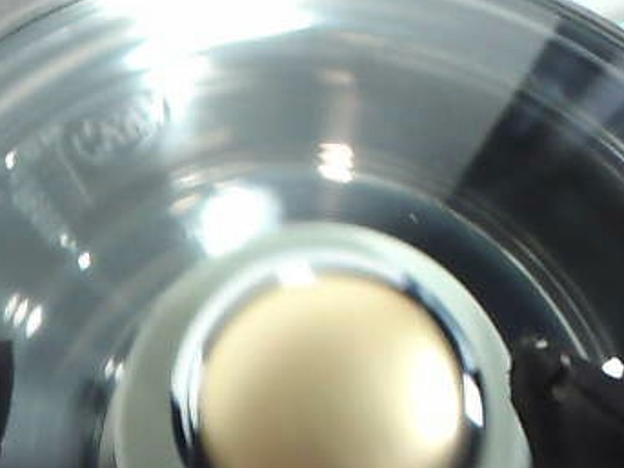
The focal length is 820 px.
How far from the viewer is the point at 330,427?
118mm

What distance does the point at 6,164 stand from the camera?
0.666 ft

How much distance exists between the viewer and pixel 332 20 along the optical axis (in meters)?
0.211

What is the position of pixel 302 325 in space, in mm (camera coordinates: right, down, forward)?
(-1, 13, 122)

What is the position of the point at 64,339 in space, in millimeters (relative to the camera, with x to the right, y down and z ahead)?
(-71, 30, 236)

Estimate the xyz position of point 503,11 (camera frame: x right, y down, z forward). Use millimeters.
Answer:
(47, -55, 204)

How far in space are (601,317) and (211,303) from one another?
13.3 centimetres

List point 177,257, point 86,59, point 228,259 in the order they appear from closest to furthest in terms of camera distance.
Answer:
point 228,259 < point 86,59 < point 177,257

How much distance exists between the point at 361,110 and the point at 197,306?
11.1 centimetres

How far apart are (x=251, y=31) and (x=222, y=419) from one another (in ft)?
0.399

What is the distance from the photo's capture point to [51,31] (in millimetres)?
197

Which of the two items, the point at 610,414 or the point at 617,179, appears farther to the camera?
the point at 617,179

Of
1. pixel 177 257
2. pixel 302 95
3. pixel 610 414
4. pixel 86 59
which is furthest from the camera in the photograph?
pixel 177 257

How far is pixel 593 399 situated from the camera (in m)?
0.110

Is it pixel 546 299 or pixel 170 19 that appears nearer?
pixel 170 19

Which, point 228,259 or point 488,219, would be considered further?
point 488,219

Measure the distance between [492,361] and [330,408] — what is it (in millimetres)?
34

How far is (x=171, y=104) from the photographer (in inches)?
8.65

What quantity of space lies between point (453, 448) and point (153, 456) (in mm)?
51

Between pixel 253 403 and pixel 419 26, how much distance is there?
12.5cm

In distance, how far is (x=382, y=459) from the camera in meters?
0.117

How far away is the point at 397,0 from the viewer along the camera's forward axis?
0.208 m

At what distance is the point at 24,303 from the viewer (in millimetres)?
224
